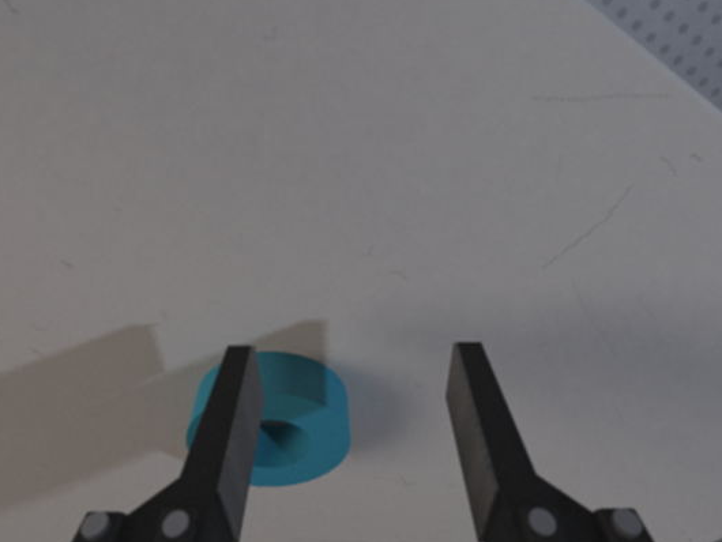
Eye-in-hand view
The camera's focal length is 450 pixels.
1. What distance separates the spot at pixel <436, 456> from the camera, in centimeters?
22.3
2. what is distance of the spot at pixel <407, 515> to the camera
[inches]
10.2
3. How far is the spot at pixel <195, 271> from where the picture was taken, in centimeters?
14.4
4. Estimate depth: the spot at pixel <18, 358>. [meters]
0.161
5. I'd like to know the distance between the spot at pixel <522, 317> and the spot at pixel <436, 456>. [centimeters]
9.3
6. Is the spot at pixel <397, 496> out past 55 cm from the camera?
No.
